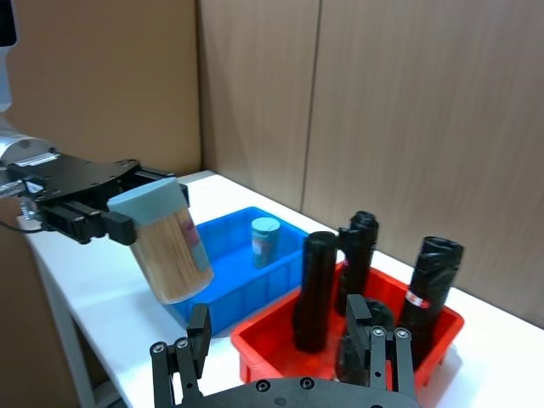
[request] Tell me the distance from the viewpoint to the point at <456, 97>. Report lengths in cm. Format: JSON
[reply] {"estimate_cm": 49.6}
[request] Could you estimate how far the held jar @ <171, 241> is from the camera (cm)? Format: JSON
[reply] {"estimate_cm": 22.6}
[request] closest to cam between the point at <357, 103> and the point at <363, 223>? Format: JSON
[reply] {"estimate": "point at <363, 223>"}
[request] Let me know the depth of the point at <379, 206>. Report lengths in cm. Format: JSON
[reply] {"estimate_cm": 64.2}
[request] Camera-to-point at <71, 135> range (cm)? Format: JSON
[reply] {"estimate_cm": 74.6}
